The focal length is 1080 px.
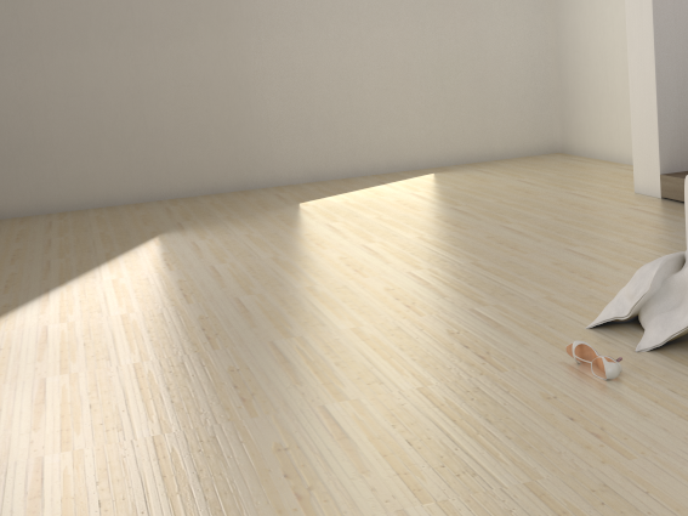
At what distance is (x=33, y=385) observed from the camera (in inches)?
166

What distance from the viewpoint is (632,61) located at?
7.16 meters

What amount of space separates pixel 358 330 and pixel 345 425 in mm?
1119

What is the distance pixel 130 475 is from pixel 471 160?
23.2 ft

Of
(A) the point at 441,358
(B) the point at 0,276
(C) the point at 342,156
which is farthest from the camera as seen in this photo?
(C) the point at 342,156

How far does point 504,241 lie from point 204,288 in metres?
1.74

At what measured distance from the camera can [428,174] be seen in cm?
939

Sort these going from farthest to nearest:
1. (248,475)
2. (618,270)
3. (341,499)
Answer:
1. (618,270)
2. (248,475)
3. (341,499)

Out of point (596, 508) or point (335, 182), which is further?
point (335, 182)

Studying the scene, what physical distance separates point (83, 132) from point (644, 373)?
638 cm

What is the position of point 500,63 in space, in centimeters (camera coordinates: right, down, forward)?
(145, -180, 982)

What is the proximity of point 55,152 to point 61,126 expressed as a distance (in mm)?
216

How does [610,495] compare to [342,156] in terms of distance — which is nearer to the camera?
[610,495]

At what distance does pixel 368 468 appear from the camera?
310cm

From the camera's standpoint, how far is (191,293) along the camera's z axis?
219 inches

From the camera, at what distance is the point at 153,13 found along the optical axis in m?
8.97

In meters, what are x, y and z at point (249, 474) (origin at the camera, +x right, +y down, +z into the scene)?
(-0.27, 0.62, 3.15)

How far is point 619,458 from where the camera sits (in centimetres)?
298

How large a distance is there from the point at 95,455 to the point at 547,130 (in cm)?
739

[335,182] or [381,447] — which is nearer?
[381,447]

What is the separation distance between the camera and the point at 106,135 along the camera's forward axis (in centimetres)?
905

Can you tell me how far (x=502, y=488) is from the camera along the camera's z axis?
287cm

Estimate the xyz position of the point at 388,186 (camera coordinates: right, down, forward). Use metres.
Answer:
(0.37, -0.59, 8.85)
